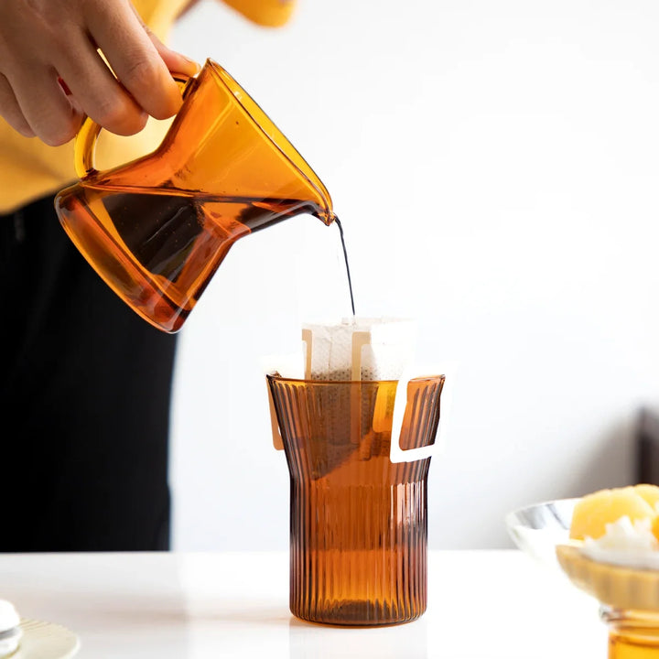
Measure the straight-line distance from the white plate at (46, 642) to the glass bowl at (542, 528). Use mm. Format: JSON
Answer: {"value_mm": 239}
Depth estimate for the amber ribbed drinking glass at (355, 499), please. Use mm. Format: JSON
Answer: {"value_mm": 793}
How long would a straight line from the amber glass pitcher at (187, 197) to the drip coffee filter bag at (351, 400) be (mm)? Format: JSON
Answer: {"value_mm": 127}
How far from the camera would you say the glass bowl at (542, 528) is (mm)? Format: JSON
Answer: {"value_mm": 705}
